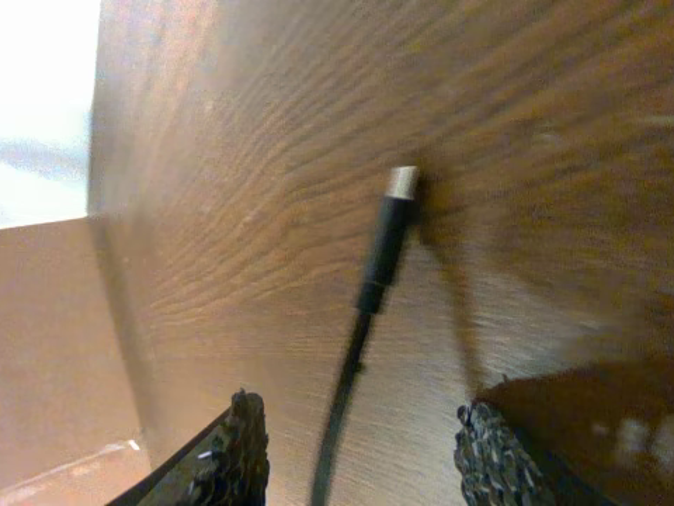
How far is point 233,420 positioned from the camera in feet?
0.261

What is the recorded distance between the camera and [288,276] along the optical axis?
16.9cm

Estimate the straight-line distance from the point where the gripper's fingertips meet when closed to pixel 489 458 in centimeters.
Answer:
2.6

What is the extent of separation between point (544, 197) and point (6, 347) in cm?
93.3

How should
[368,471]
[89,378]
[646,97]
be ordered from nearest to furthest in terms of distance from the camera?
[646,97]
[368,471]
[89,378]

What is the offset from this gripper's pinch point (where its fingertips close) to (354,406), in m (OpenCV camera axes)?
(-0.001, 0.015, 0.051)

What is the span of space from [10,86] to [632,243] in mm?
539

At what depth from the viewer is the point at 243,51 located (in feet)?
0.538

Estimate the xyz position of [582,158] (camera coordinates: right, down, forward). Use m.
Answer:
(0.038, -0.015, 0.068)

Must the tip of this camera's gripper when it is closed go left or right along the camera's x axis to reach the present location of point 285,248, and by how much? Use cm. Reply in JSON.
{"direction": "left", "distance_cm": 2.5}

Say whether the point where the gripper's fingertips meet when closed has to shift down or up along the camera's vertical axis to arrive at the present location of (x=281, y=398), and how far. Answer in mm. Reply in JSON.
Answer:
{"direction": "down", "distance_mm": 28}

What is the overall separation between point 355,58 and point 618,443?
3.85 inches

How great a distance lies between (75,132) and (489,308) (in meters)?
0.607

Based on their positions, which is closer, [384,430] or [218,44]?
[384,430]

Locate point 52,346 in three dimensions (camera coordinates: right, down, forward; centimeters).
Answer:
(-48.6, 16.0, 81.5)

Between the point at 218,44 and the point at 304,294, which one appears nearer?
the point at 304,294

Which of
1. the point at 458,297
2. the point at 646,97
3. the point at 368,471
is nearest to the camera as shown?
the point at 646,97

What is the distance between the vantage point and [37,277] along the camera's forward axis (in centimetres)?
82.3

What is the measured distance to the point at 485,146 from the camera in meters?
0.083

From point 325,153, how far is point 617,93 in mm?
82

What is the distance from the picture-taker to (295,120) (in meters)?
0.142

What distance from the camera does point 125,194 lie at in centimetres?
45.0

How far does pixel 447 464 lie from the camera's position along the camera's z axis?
111 millimetres

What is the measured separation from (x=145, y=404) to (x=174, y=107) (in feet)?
1.783

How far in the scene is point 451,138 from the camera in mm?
90

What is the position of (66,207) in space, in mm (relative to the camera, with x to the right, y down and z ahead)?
(-463, -79, 814)

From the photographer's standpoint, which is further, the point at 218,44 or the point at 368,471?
the point at 218,44
